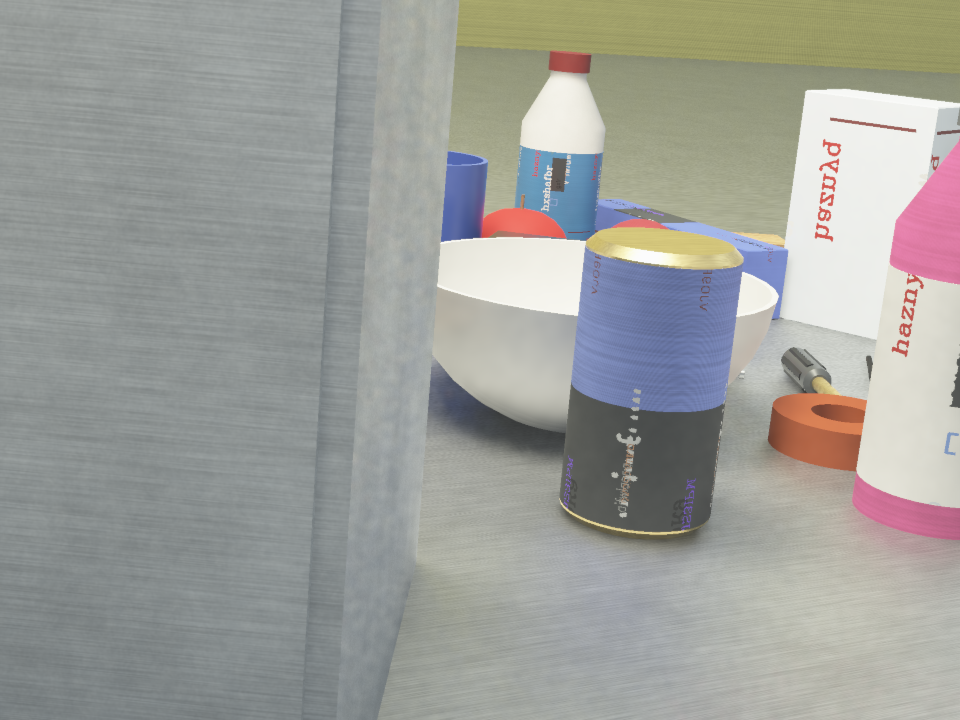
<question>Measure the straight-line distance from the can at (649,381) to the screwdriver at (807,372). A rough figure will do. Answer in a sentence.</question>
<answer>In the real scene, the can at (649,381) and the screwdriver at (807,372) are separated by 11 in, point to point.</answer>
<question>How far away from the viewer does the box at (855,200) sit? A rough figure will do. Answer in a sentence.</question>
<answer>The box at (855,200) is at a depth of 40 in.</answer>
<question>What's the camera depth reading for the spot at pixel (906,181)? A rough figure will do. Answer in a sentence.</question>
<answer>Looking through the camera, the spot at pixel (906,181) is about 39 in away.</answer>
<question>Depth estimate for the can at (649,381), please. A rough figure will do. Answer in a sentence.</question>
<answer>The distance between the lens and the can at (649,381) is 24 in.</answer>
